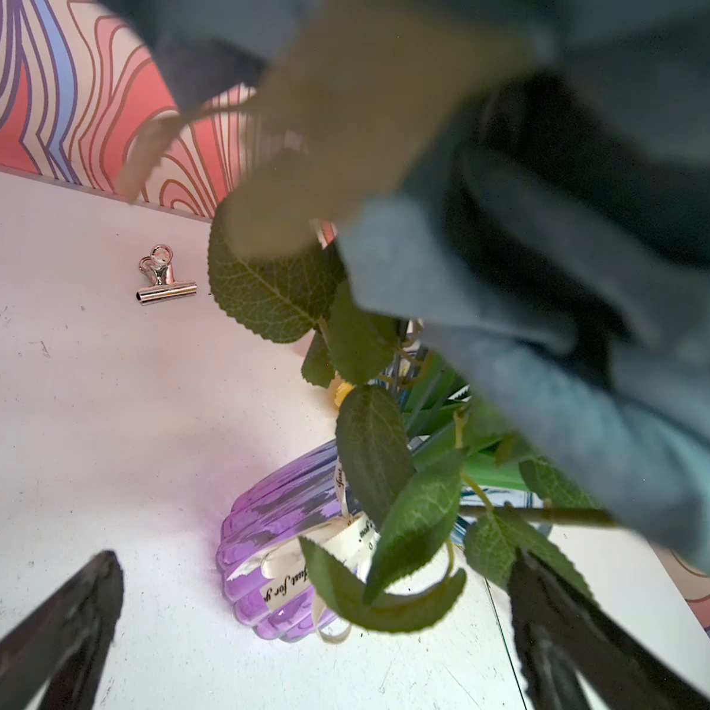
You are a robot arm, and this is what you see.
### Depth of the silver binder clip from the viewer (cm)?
42.9

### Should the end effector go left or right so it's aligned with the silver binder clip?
left

